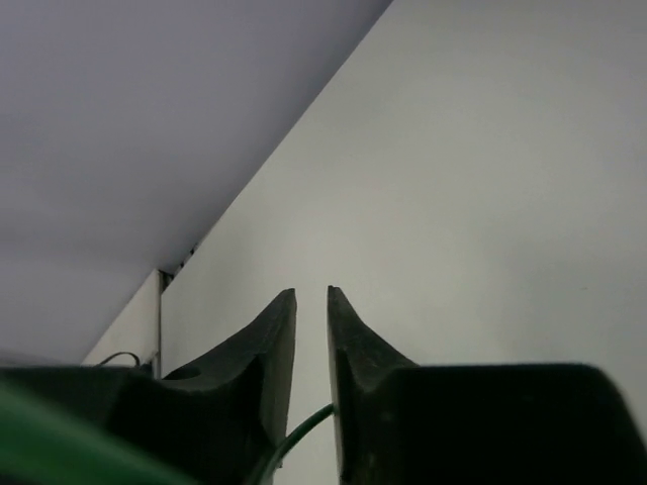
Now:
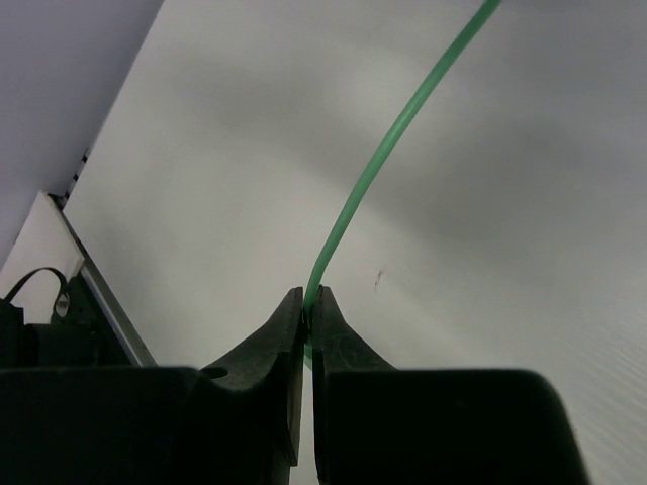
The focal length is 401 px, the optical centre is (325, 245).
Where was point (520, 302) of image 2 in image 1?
out of view
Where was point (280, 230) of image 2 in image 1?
hidden
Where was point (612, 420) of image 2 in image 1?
out of view
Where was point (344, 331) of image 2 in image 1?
on the gripper
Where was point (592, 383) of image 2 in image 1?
out of view
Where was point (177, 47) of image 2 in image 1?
[277, 191]
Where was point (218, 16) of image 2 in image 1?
[312, 180]
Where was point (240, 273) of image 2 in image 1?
hidden
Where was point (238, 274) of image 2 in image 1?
hidden
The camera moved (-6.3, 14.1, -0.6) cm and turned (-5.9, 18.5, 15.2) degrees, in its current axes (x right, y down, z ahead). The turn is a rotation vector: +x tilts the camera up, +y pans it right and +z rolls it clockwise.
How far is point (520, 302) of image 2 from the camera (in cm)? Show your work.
Match in image 1: out of view, so can't triangulate
Depth by eye ≈ 20.0 cm
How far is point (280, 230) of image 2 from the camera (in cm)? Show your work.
Match in image 1: hidden, so can't triangulate
Depth by eye ≈ 29.9 cm
